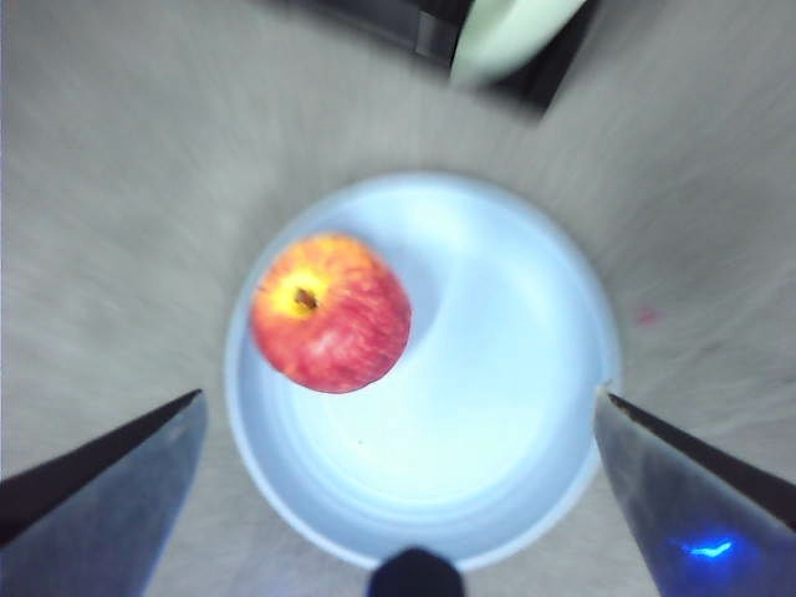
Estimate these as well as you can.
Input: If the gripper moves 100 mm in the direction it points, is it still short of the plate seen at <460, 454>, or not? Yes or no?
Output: yes
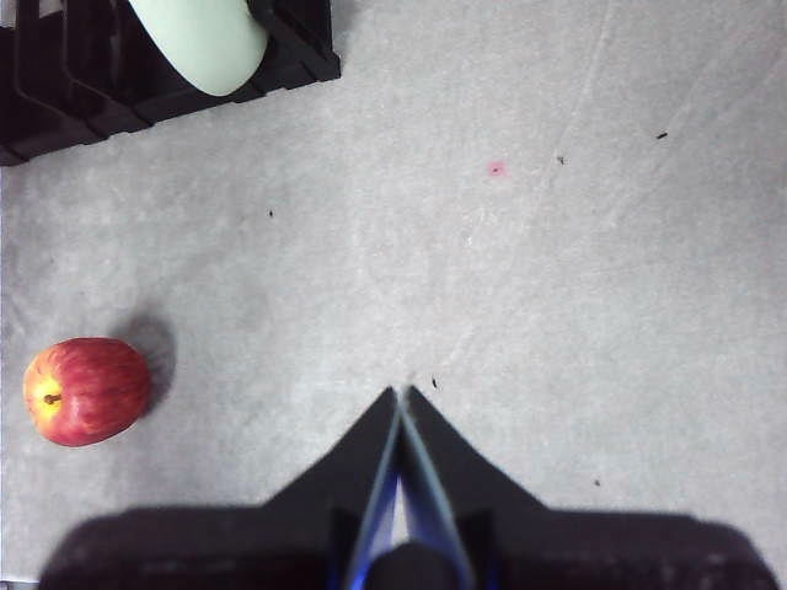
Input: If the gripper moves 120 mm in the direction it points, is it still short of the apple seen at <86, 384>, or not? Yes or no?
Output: yes
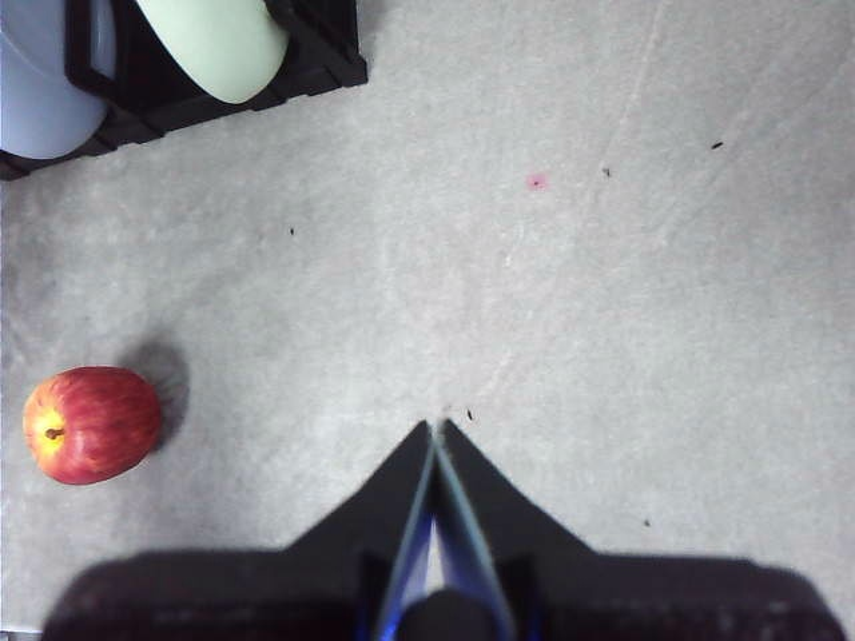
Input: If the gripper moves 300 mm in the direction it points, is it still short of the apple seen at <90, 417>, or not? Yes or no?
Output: no
